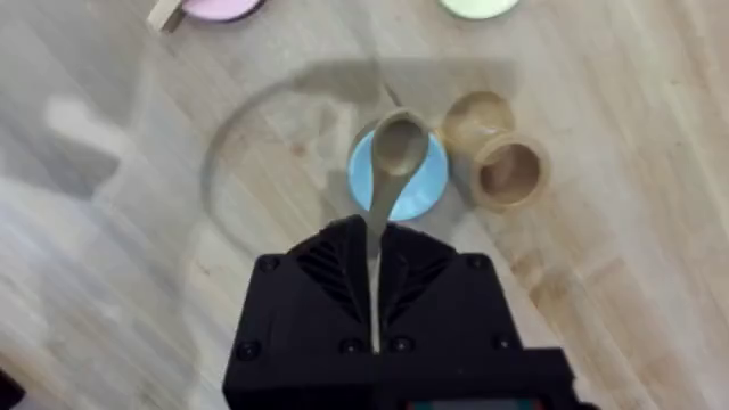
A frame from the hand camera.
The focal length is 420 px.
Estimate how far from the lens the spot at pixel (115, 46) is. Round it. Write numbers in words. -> thirty centimetres
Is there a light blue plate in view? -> yep
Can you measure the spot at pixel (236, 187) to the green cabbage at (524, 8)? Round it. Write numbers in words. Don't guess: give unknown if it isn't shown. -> unknown
